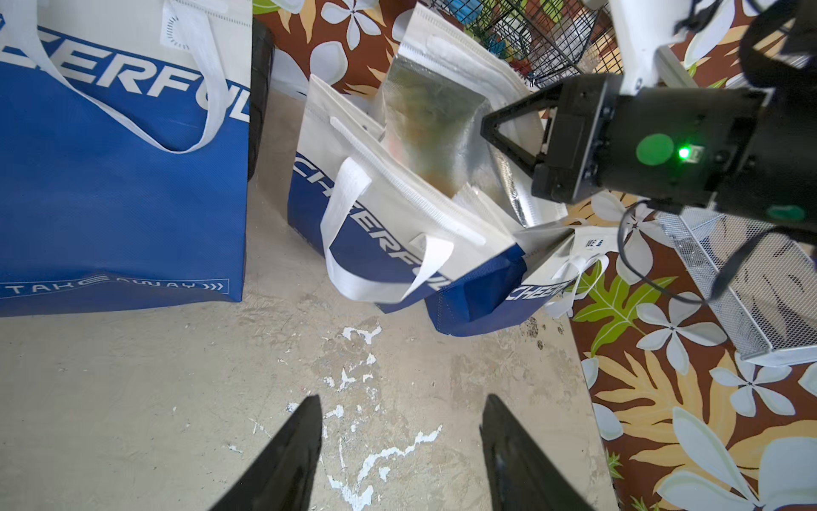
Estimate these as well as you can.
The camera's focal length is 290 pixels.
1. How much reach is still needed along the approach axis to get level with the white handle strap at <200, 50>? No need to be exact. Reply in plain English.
The white handle strap at <200, 50> lies ahead of the gripper tips, along the gripper axis, by 21cm.
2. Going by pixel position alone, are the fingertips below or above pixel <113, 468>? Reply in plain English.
The fingertips appear above pixel <113, 468> in the image.
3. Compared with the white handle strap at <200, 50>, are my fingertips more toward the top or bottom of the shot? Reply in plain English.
The fingertips are nearer the bottom of the shot than the white handle strap at <200, 50>.
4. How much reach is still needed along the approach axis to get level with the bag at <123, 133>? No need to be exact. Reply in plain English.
The bag at <123, 133> lies ahead of the gripper tips, along the gripper axis, by 16cm.
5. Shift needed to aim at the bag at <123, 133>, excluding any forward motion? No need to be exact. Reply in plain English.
For the TCP to aim directly at the bag at <123, 133>, the required in-plane correction is 21cm to the left and 6cm up.
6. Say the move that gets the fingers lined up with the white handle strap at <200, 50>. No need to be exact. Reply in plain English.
You point straight at the white handle strap at <200, 50> after moving 16cm to the left and 12cm up.
